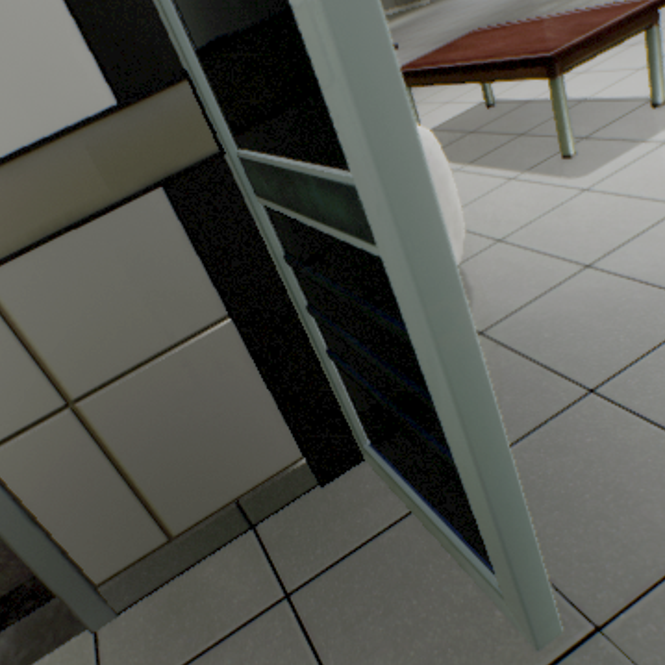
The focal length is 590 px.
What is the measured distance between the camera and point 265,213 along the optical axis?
137 centimetres

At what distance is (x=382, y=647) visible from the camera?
127 cm

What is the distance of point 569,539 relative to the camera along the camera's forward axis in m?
1.33

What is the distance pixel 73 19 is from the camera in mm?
1152

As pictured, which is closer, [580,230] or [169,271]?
[169,271]

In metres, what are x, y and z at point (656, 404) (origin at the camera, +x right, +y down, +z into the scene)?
(0.84, 0.19, 1.56)

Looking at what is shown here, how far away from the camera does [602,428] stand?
5.11 feet

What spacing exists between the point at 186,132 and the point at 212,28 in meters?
0.26

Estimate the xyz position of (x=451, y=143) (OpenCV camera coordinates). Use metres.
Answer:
(0.81, -1.29, 4.11)

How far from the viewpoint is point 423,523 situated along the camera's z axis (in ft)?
4.89

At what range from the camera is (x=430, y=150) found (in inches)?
83.2

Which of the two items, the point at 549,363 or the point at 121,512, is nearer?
the point at 121,512

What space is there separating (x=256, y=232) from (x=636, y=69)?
3670mm

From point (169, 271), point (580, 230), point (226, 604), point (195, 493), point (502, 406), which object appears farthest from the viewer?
point (580, 230)

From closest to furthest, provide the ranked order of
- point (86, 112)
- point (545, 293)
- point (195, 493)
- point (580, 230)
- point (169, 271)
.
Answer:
1. point (86, 112)
2. point (169, 271)
3. point (195, 493)
4. point (545, 293)
5. point (580, 230)

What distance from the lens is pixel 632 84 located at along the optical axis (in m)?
3.75

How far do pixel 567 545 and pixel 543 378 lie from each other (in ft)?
1.95

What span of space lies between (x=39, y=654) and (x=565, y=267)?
2136mm

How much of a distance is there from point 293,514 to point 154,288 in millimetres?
764

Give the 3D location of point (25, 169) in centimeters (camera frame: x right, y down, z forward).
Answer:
(-61, -32, 115)

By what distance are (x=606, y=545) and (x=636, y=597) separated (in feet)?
0.42

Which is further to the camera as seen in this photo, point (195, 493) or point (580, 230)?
point (580, 230)

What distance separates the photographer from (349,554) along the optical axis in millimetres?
1506
